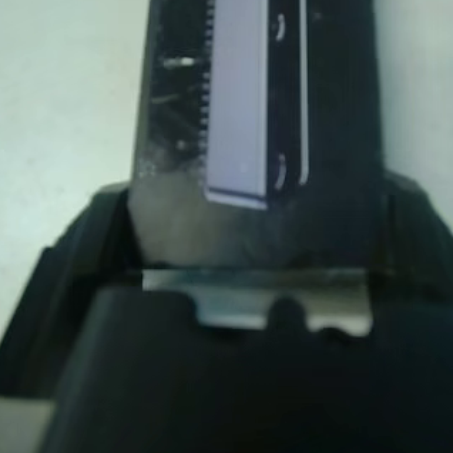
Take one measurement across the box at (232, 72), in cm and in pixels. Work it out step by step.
Actual size: about 5.6 cm
Opposite edges: (143, 72), (376, 72)
Size in pixels = 376 - 143 = 233 px
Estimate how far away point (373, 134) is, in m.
0.094
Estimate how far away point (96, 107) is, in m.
0.143
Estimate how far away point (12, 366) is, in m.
0.062
